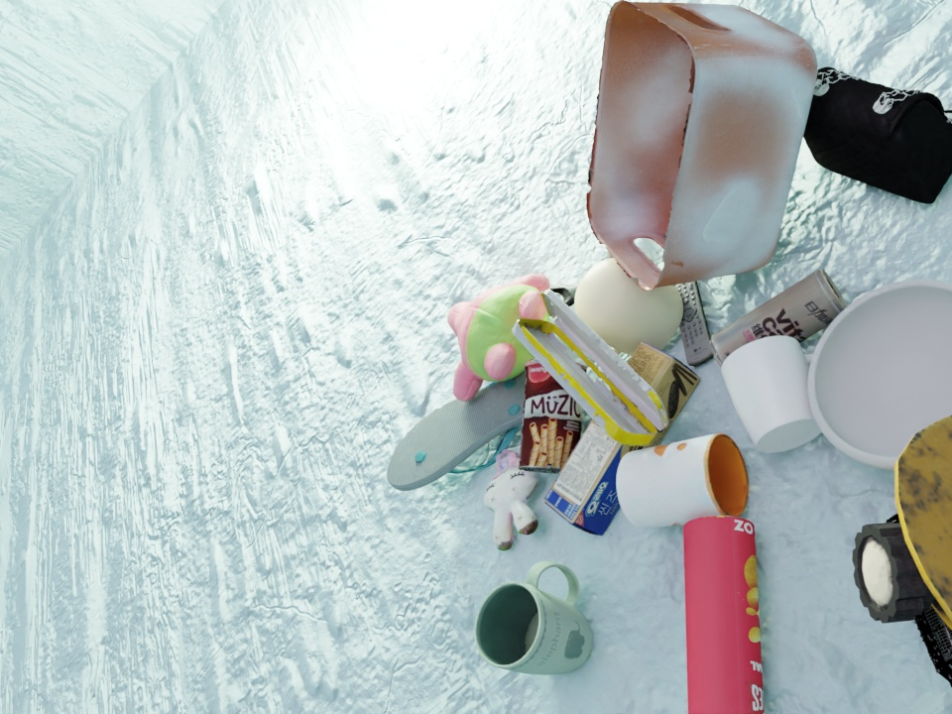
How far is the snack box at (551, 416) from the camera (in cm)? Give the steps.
Edge pixels: (539, 363), (533, 471)
Actual span ~ 12.1 cm
Apparent span = sqrt((539 - 533)**2 + (471 - 363)**2) = 108 px
Focal length ~ 910 px
Distance = focal length * actual span / apparent span = 910 * 12.1 / 108 = 102.0 cm
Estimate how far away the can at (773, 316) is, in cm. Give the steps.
Edge pixels: (719, 363), (838, 290)
Actual span ~ 14.1 cm
Apparent span = sqrt((838 - 719)**2 + (363 - 290)**2) = 140 px
Distance = focal length * actual span / apparent span = 910 * 14.1 / 140 = 91.7 cm
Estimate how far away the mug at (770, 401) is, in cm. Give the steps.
Edge pixels: (754, 340), (793, 449)
Actual span ~ 11.1 cm
Apparent span = sqrt((793 - 754)**2 + (449 - 340)**2) = 116 px
Distance = focal length * actual span / apparent span = 910 * 11.1 / 116 = 87.1 cm
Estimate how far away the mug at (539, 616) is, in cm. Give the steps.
Edge pixels: (475, 630), (592, 630)
Actual span ~ 11.8 cm
Apparent span = 592 - 475 = 117 px
Distance = focal length * actual span / apparent span = 910 * 11.8 / 117 = 91.8 cm
